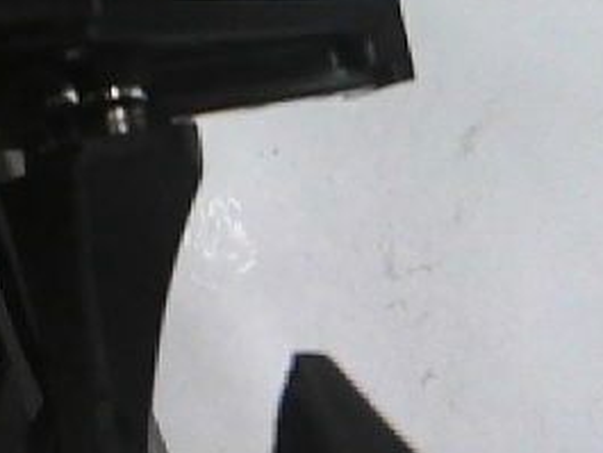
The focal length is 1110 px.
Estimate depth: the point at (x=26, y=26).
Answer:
142 mm
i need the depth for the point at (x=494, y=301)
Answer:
368 mm
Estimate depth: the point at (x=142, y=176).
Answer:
165 mm
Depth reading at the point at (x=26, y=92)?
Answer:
164 mm
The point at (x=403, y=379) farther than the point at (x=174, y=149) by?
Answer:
200 mm
